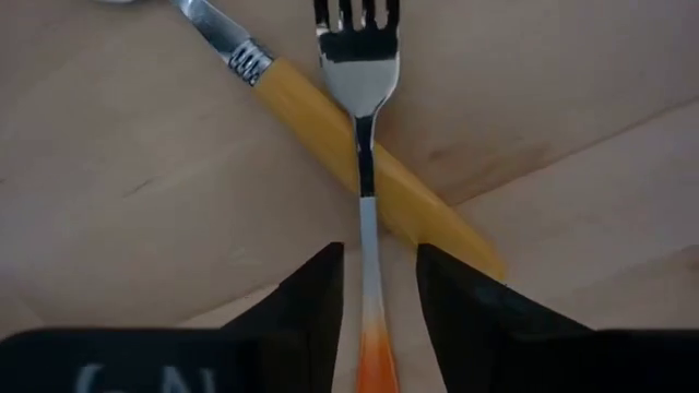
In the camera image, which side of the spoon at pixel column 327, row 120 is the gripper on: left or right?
right
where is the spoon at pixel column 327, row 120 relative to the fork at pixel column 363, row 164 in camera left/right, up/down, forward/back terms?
left by 10 mm, up by 12 mm, back by 2 mm
